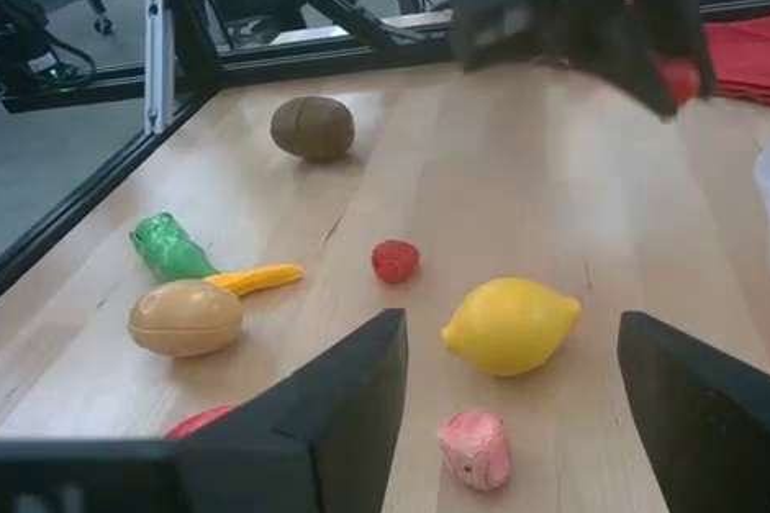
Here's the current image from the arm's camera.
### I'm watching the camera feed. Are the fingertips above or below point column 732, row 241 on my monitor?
In the photo, the fingertips are below point column 732, row 241.

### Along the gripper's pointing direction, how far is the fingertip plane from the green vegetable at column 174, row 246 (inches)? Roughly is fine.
Estimated 8 inches.

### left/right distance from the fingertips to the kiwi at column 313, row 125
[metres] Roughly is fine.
0.13 metres to the left to line up with the kiwi at column 313, row 125.

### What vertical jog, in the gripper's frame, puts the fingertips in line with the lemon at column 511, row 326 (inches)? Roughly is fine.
The up/down move of the end effector in its own frame that lines it up with the lemon at column 511, row 326 is 2 inches down.

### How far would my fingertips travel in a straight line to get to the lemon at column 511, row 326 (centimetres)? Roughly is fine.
12 centimetres, roughly.

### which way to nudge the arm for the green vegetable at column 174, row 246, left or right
For the green vegetable at column 174, row 246, it's left.

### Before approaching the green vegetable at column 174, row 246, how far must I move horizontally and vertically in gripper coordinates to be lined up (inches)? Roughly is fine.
To line the gripper up with the green vegetable at column 174, row 246 in its own frame, it should move 7 inches to the left and 2 inches down.

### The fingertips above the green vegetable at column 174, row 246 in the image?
No.

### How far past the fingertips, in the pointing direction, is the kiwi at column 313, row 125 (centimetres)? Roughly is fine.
Roughly 33 centimetres ahead of the tips.

